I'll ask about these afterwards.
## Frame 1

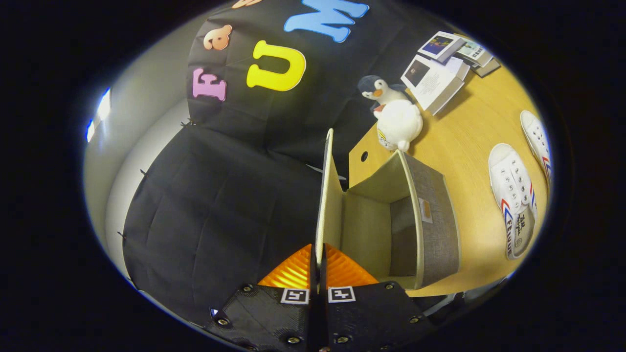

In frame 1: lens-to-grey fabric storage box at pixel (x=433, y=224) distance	0.178 m.
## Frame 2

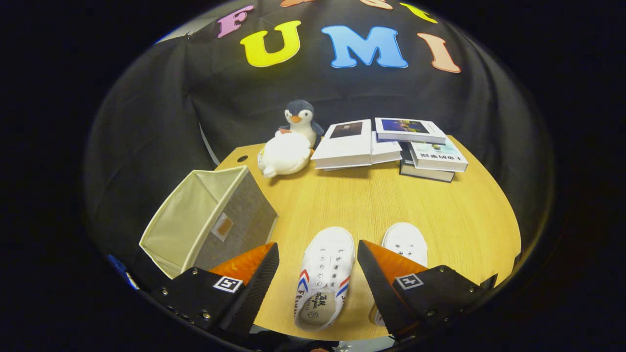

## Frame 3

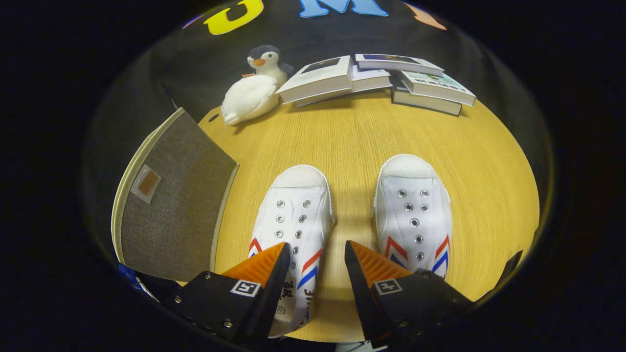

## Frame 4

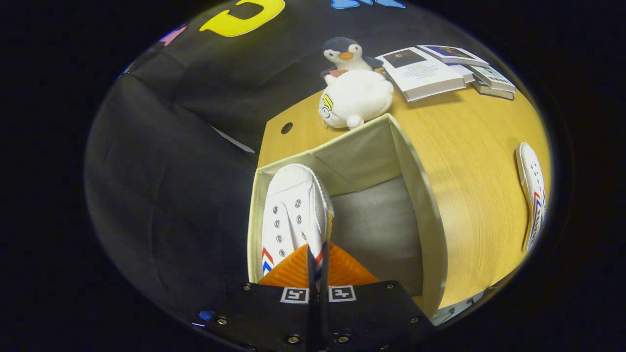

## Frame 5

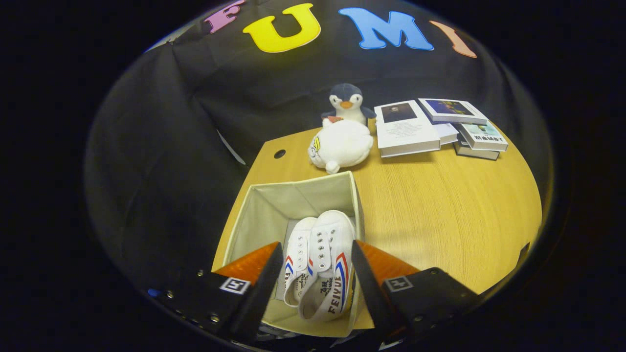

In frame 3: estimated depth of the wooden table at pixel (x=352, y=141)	0.254 m.
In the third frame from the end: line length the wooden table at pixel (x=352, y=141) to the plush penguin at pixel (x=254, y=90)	0.283 m.
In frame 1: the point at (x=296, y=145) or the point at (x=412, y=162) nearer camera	The point at (x=412, y=162).
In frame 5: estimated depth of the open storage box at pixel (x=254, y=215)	0.276 m.
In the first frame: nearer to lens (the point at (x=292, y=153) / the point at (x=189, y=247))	The point at (x=189, y=247).
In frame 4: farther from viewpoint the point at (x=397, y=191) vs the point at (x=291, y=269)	The point at (x=397, y=191).
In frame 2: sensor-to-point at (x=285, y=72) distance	0.564 m.
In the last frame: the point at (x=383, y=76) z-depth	0.485 m.
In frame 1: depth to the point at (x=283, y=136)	0.968 m.
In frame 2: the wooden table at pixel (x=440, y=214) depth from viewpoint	0.284 m.
